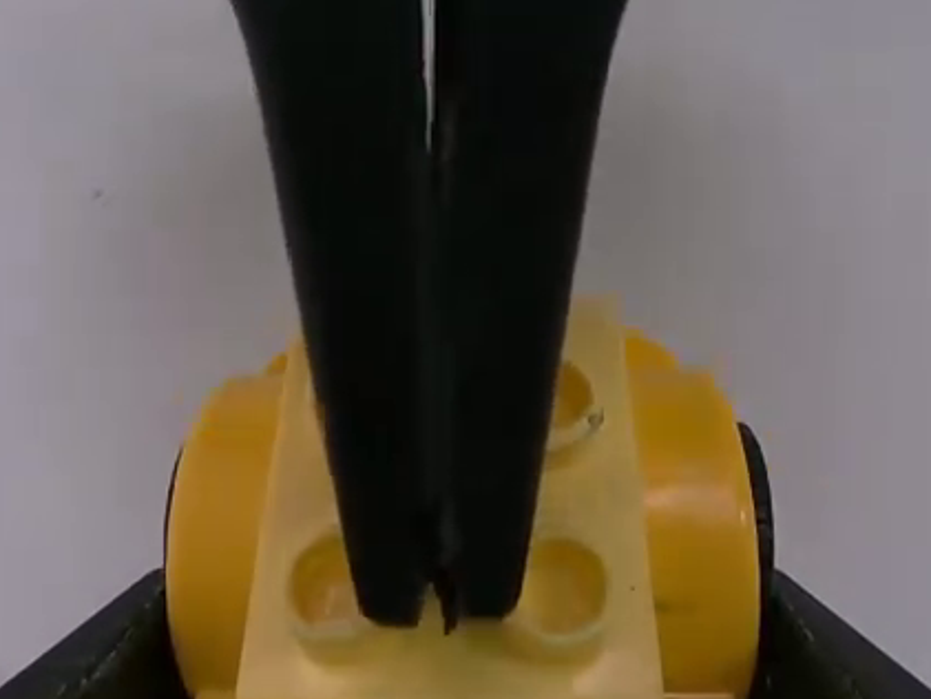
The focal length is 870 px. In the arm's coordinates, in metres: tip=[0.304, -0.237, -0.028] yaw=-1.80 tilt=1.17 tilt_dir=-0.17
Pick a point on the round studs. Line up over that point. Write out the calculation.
Round studs: pixel (565, 587)
Going straight down, the gripper lands at: (454, 620)
Gap right in the image ≈ 0.012 m
Gap up in the image ≈ -0.007 m, ignoring height (the point only appears above the landing spot because of the viewpoint)
Image right, in the arm's axes = (cos(yaw), sin(yaw)) = (cos(-1.80), sin(-1.80)) = (-0.227, -0.974)
Image up, in the arm's axes = (-sin(yaw), cos(yaw)) = (0.974, -0.227)
Move = gap right × image right + gap up × image up = 0.012 × (-0.227, -0.974) + (-0.007) × (0.974, -0.227) = (-0.010, -0.010) m
Target = tip + move = (0.304, -0.237) + (-0.010, -0.010) = (0.294, -0.247) m
Length of the move = √((-0.010)² + (-0.010)²) = 0.014 m
Already lined up (within 0.02 m)? 0.014 < 0.02, so yes
